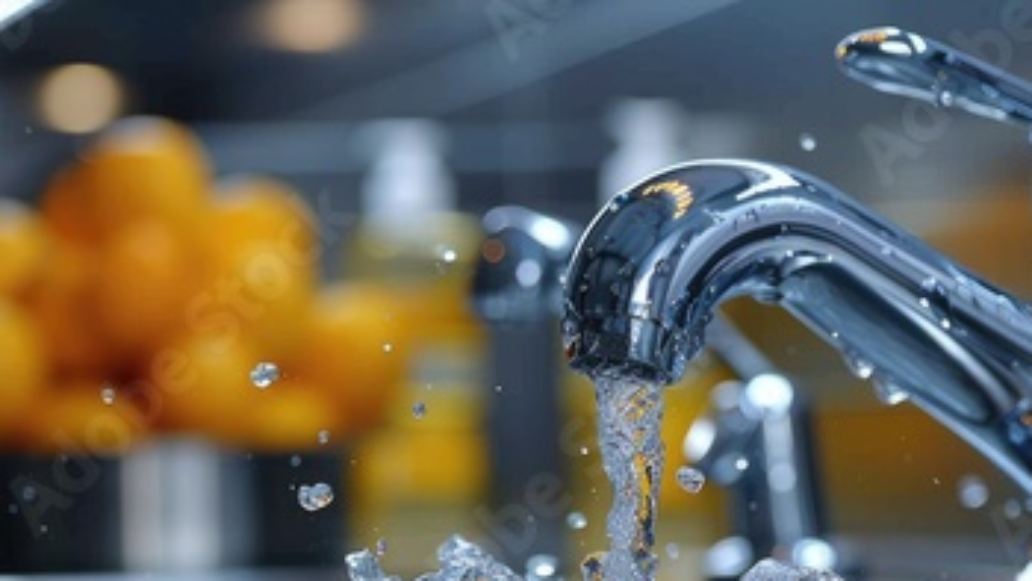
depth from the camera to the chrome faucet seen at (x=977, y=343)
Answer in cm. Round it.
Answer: 72 cm.
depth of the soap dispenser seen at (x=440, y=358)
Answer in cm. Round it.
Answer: 125 cm.
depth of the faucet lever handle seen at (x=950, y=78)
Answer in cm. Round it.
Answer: 71 cm.
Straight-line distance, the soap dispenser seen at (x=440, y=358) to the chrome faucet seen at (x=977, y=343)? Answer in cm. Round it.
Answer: 54 cm.
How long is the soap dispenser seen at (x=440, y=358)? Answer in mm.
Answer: 169 mm.
